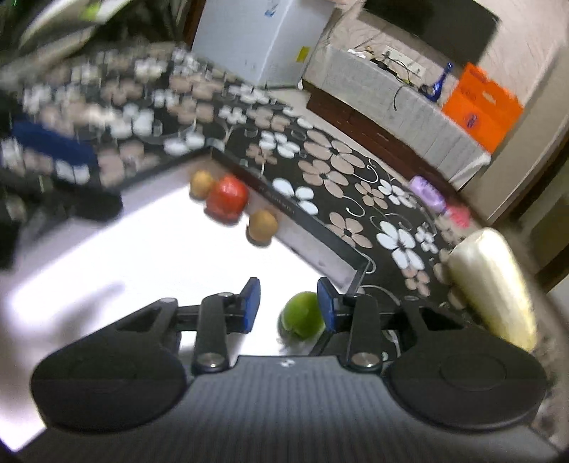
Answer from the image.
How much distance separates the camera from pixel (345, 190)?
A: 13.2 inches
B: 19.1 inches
A

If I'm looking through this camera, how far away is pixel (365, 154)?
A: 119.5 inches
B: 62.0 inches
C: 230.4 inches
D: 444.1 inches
B

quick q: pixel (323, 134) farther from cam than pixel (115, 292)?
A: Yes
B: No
A

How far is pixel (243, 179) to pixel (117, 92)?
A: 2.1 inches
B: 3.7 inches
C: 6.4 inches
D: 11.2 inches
D

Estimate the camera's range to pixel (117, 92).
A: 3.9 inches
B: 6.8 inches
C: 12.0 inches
C

